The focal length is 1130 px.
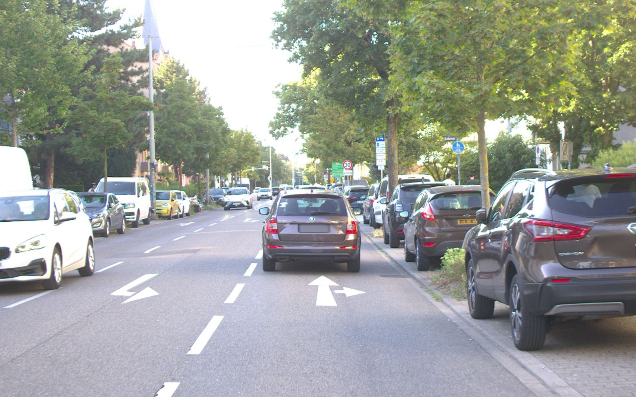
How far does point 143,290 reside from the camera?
15994mm

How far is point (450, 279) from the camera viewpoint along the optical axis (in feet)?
57.7

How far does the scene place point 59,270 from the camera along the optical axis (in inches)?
673

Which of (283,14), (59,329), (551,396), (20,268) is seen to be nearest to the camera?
(551,396)

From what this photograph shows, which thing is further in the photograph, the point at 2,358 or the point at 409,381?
the point at 2,358

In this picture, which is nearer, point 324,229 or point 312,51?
point 324,229

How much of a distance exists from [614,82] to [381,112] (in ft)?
58.8

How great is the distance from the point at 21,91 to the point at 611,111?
2501cm

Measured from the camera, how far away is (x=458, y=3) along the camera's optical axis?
1547cm

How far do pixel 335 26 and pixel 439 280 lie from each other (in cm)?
1548

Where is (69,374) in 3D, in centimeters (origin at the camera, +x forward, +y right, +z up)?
(910, -198, -143)

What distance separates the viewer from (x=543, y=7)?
16.5 m

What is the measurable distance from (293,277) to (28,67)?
1320 centimetres

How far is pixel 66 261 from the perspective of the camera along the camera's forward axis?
56.7ft

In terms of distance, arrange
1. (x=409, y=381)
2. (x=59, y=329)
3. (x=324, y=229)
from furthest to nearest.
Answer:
(x=324, y=229)
(x=59, y=329)
(x=409, y=381)

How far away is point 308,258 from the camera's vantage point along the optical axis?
18800mm

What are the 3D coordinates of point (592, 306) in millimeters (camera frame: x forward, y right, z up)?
(9377, 2283, -918)

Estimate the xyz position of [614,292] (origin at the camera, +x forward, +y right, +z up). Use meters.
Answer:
(9.29, 2.45, -0.80)

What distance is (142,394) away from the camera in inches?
319

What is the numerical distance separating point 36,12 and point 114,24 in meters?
28.2

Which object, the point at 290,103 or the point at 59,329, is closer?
the point at 59,329

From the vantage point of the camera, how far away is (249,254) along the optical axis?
2464 cm

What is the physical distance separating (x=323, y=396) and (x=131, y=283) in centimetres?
995
